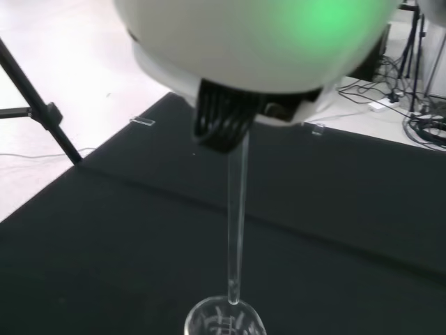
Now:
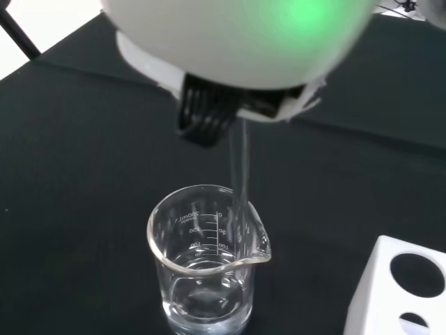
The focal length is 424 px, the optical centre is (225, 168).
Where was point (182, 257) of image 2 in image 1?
out of view
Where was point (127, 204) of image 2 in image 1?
[156, 298]
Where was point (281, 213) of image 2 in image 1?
[276, 311]
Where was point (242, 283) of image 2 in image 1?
out of view
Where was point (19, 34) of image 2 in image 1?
[68, 144]
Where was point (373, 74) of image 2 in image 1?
[351, 191]
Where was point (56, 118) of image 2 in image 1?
[98, 220]
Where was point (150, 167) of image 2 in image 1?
[173, 266]
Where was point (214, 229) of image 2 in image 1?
[228, 328]
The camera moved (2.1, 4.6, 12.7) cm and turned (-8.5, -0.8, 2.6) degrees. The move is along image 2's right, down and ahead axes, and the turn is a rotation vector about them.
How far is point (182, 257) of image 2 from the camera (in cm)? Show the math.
In image 1: out of view, so can't triangulate
Depth by eye ≈ 30.2 cm
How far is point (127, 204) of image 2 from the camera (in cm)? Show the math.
In image 1: (156, 298)
Lens distortion: small
Corrected for the turn = (156, 298) rotated by (8.5, 0.8, -2.6) degrees = (169, 234)
Shift in x = 169 − 127 = 42 px
Pixels from centre = 169 − 225 = -56 px
Depth = (focal length × move right − pixels from centre × move ahead) ÷ shift = (424 × 2.1 − (-56) × 12.7) ÷ 42 = (890.4 − (-711.2)) ÷ 42 = 1601.6 ÷ 42 = 38.1 cm
